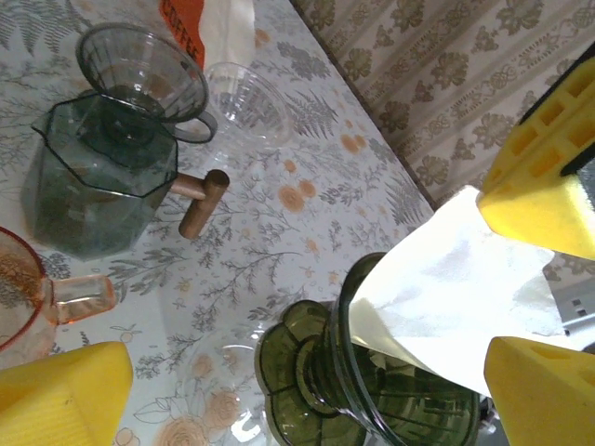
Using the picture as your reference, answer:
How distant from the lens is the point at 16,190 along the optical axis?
274 mm

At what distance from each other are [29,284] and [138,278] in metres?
0.075

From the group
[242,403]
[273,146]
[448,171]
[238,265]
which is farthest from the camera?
[448,171]

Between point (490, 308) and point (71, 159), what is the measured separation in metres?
0.243

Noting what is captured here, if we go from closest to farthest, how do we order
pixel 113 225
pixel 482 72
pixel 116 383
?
pixel 116 383, pixel 113 225, pixel 482 72

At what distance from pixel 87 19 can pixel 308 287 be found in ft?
1.267

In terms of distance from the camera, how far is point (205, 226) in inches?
14.47

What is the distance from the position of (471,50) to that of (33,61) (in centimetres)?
65.9

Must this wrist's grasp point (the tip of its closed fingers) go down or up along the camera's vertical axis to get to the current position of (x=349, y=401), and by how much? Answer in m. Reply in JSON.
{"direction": "down", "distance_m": 0.042}

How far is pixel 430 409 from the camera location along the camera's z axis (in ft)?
0.660

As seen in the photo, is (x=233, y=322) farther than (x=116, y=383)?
Yes

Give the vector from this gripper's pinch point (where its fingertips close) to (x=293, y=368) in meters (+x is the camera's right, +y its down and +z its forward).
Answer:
(-0.006, 0.053, 0.124)

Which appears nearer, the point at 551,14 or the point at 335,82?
the point at 551,14

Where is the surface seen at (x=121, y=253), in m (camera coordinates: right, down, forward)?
(-0.149, 0.025, 0.299)

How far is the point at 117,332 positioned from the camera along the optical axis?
0.894ft

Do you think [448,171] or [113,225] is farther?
[448,171]

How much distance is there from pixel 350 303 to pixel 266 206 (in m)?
0.283

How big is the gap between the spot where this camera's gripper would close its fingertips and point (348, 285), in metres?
0.080

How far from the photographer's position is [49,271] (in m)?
0.264

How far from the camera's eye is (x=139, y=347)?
0.277 m

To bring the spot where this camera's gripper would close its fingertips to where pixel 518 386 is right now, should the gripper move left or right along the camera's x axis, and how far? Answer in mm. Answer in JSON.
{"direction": "right", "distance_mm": 47}

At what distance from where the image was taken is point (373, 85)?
77.8cm

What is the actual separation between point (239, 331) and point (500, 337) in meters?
0.280

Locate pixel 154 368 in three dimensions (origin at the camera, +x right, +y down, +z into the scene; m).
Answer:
(-0.112, 0.112, 0.277)

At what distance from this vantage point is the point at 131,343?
10.81 inches

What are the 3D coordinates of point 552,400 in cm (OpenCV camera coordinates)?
(4.9, 3.4, 6.9)

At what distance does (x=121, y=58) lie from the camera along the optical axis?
1.032 ft
